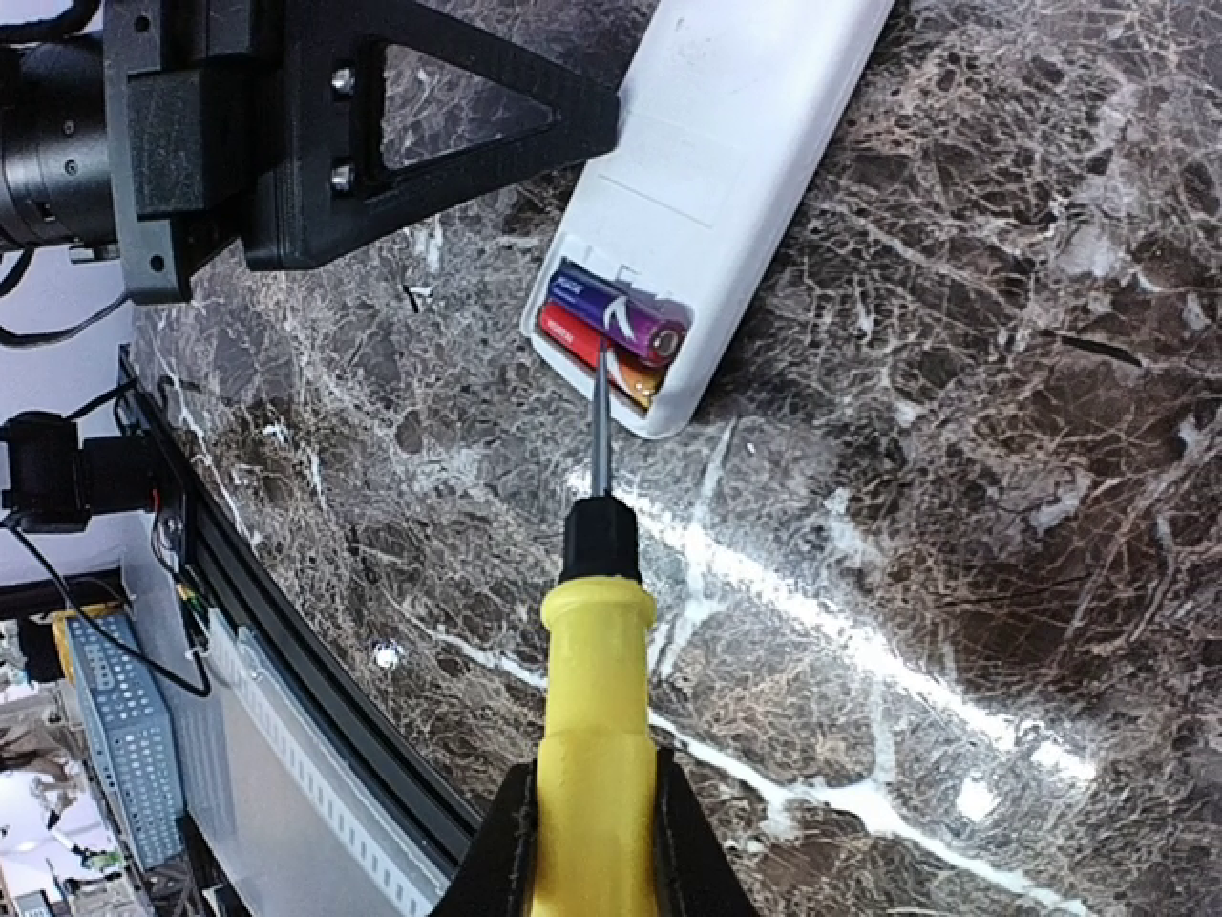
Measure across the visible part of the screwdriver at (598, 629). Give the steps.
Real size ≈ 1.6 cm
Endpoints: (548, 629), (648, 629)
Size in the image = 648 - 548 = 100 px
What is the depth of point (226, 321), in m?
0.345
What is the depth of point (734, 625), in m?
0.155
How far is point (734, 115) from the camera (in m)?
0.122
